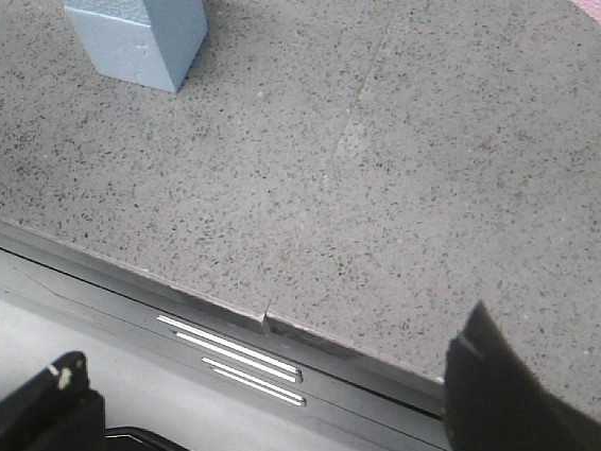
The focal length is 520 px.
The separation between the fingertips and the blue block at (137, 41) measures 10 in.
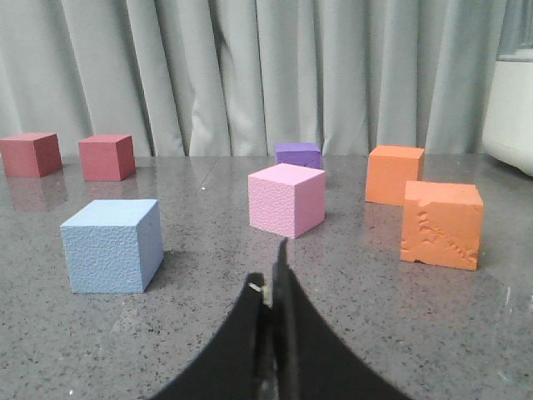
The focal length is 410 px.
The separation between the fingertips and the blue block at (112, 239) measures 9 in.
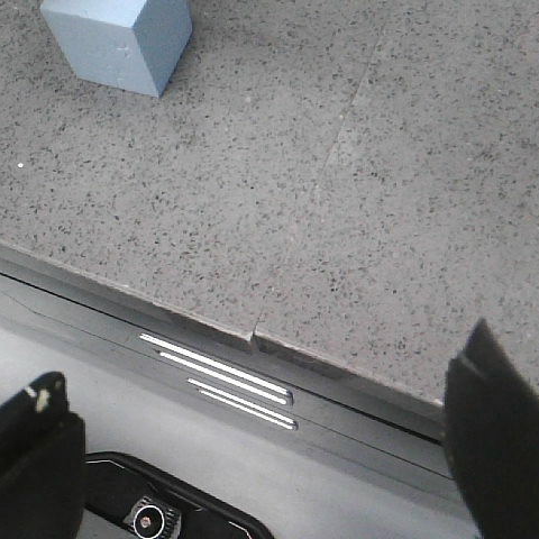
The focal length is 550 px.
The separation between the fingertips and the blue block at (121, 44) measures 10 in.
